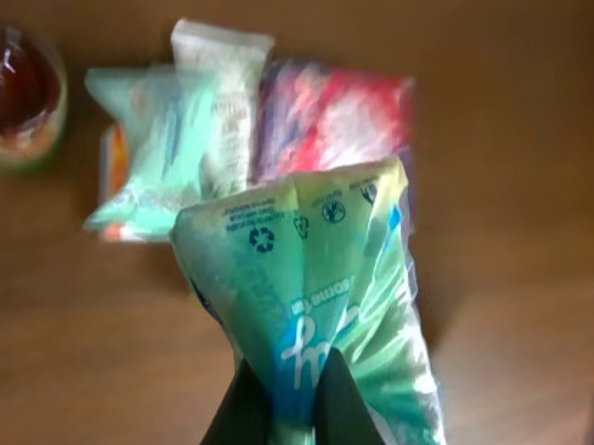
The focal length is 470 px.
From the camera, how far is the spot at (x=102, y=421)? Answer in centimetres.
31.5
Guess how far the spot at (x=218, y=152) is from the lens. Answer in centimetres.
32.1
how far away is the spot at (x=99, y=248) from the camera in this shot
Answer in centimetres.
32.2
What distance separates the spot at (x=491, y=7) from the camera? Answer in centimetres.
52.6
